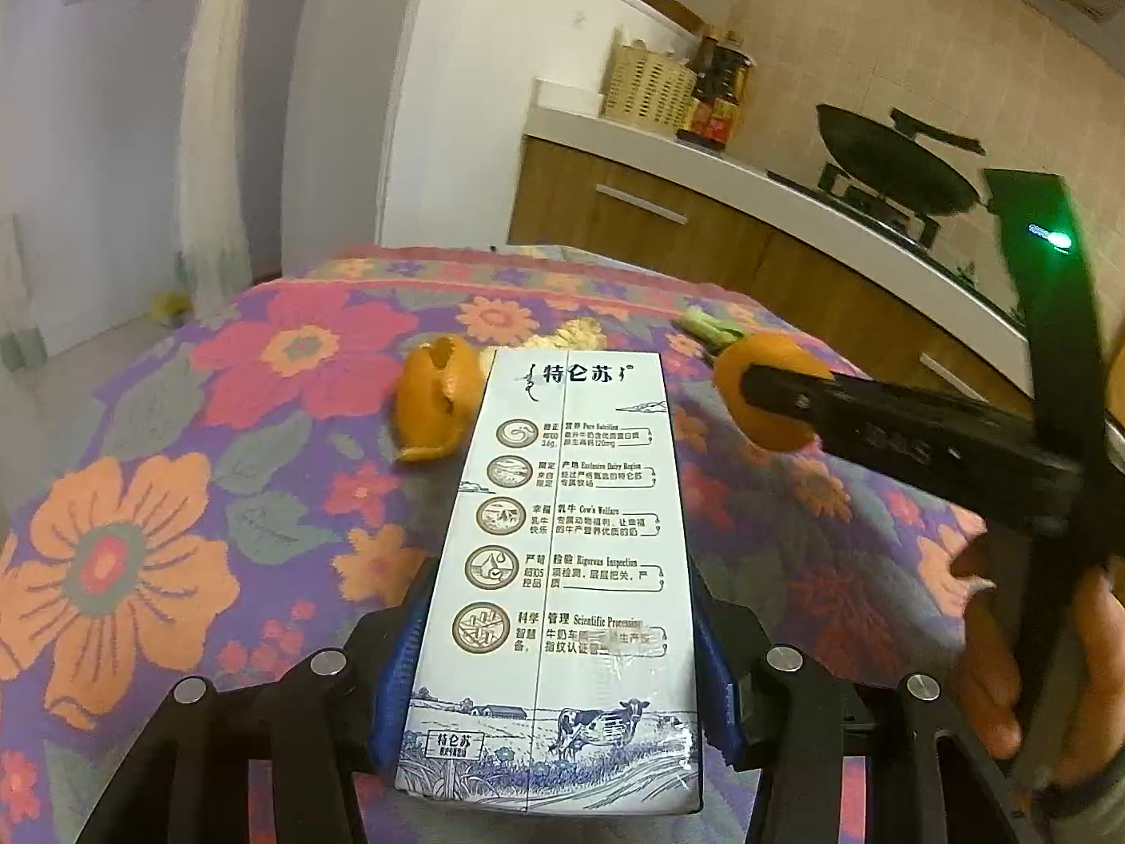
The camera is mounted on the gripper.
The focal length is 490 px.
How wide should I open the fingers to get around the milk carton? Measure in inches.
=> It measures about 2 inches.
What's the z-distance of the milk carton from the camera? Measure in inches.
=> 4 inches or so.
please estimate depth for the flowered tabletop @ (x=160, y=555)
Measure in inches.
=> About 5 inches.
